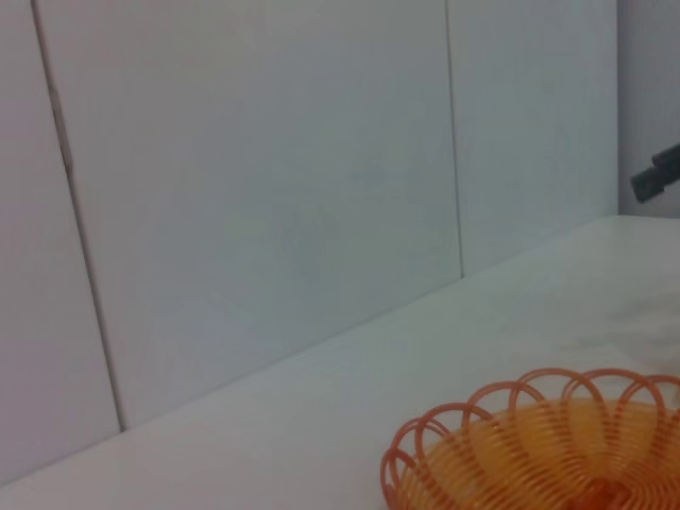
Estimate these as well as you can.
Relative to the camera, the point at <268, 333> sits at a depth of 54.5 centimetres.
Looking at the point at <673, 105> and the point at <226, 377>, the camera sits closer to the point at <226, 377>.
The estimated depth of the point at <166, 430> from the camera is 47.7 centimetres.
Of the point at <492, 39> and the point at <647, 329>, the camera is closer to the point at <647, 329>.
